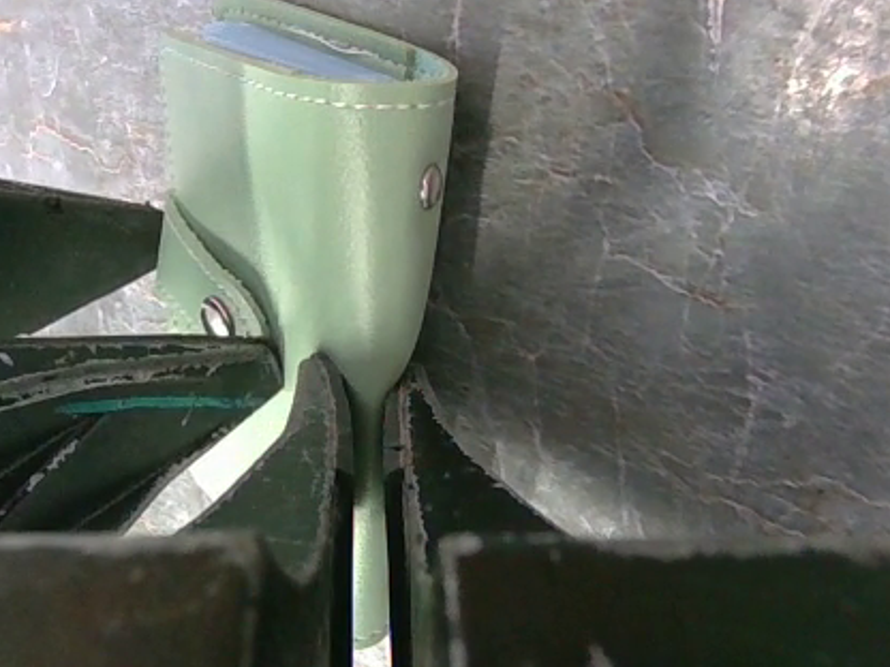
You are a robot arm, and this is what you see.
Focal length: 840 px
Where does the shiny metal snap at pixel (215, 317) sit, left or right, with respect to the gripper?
left
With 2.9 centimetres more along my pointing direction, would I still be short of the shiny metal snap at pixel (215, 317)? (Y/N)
N
